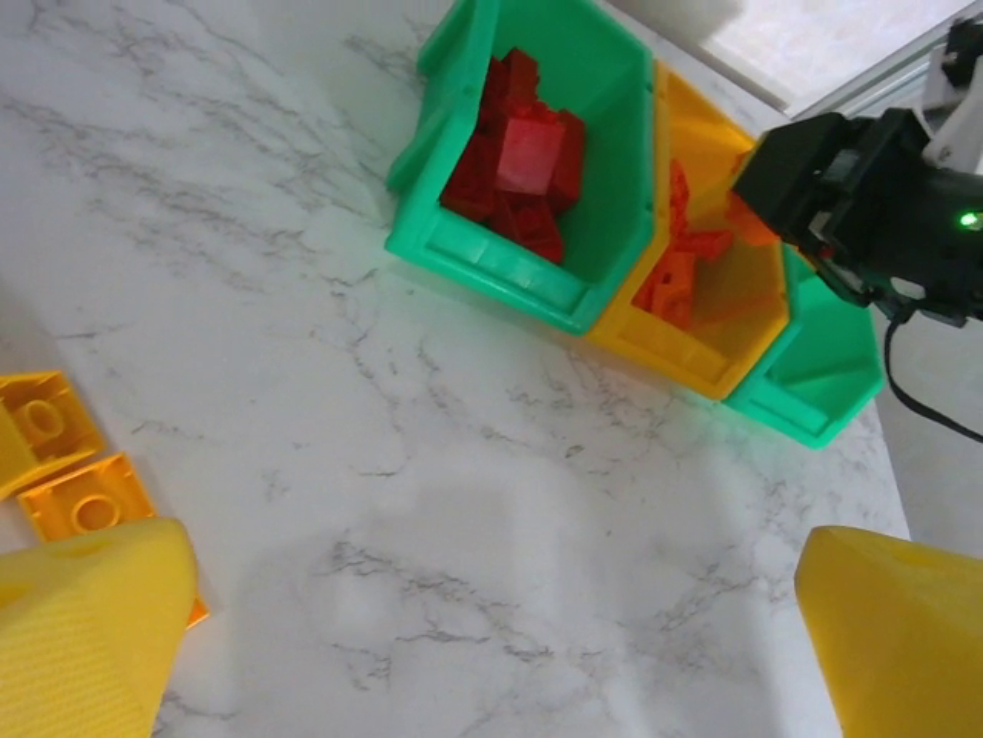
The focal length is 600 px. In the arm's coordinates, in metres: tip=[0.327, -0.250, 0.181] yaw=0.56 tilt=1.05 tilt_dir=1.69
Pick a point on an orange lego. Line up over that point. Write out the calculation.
Orange lego: at (97, 498)
Spot straight below the gripper: (227, 580)
Gap right in the picture ≈ -0.048 m
Gap up in the picture ≈ 0.023 m
Picture right, in the arm's axes = (cos(yaw), sin(yaw)) = (cos(0.56), sin(0.56)) = (0.847, 0.531)
Picture up, in the arm's axes = (-sin(yaw), cos(yaw)) = (-0.531, 0.847)
Move = gap right × picture right + gap up × picture up = -0.048 × (0.847, 0.531) + 0.023 × (-0.531, 0.847) = (-0.053, -0.006) m
New position = tip + move = (0.327, -0.250) + (-0.053, -0.006) = (0.274, -0.256) m
Length of the move = √((-0.053)² + (-0.006)²) = 0.053 m
Lined up before the move (within 0.02 m)? 0.053 ≥ 0.02, so no
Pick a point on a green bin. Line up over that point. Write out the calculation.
Green bin: at (595, 68)
Spot straight below the gripper: (227, 580)
Gap right in the picture ≈ 0.149 m
Gap up in the picture ≈ 0.301 m
Picture right, in the arm's axes = (cos(yaw), sin(yaw)) = (cos(0.56), sin(0.56)) = (0.847, 0.531)
Picture up, in the arm's axes = (-sin(yaw), cos(yaw)) = (-0.531, 0.847)
Move = gap right × picture right + gap up × picture up = 0.149 × (0.847, 0.531) + 0.301 × (-0.531, 0.847) = (-0.034, 0.334) m
New position = tip + move = (0.327, -0.250) + (-0.034, 0.334) = (0.293, 0.084) m
Length of the move = √((-0.034)² + 0.334²) = 0.336 m
Lined up before the move (within 0.02 m)? 0.336 ≥ 0.02, so no
